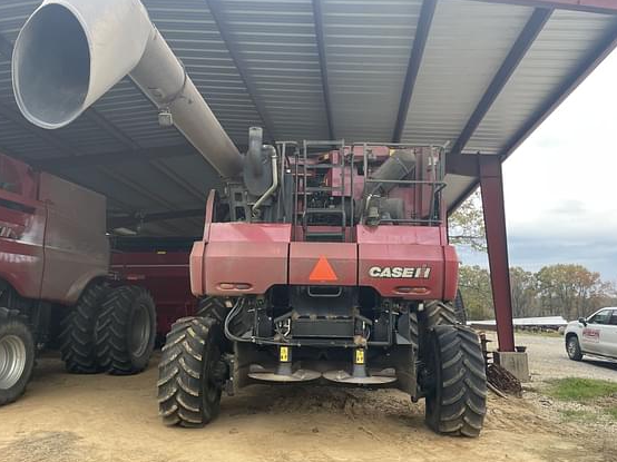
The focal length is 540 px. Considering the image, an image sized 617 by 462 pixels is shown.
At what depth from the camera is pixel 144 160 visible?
12375 millimetres

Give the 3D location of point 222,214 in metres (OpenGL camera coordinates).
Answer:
(-1.08, 0.21, -6.79)

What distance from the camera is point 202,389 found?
5640 millimetres

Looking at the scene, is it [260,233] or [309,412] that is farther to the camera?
[309,412]

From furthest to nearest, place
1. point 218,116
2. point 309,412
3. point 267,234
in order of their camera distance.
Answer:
point 218,116 → point 309,412 → point 267,234

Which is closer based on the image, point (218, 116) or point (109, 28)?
point (109, 28)

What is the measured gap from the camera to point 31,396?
7.18 metres

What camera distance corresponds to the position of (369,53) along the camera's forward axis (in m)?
7.80

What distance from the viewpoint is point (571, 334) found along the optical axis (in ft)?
54.5

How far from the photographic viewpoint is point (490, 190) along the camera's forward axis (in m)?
11.7

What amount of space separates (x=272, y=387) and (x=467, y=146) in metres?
6.57

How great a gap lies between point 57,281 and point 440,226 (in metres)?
5.93

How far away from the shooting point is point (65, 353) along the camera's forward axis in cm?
872

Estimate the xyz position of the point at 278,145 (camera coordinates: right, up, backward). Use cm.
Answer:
(-33, 96, -607)

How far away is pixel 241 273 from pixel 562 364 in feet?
41.8

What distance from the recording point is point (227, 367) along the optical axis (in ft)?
19.7

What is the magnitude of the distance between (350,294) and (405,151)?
5.67ft

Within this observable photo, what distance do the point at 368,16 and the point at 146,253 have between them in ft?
27.2

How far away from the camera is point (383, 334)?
5.75 m

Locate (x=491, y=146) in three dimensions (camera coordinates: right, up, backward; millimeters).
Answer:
(3846, 1776, -11400)

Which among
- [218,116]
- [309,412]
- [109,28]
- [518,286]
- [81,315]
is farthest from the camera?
[518,286]

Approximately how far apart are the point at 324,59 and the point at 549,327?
107 feet
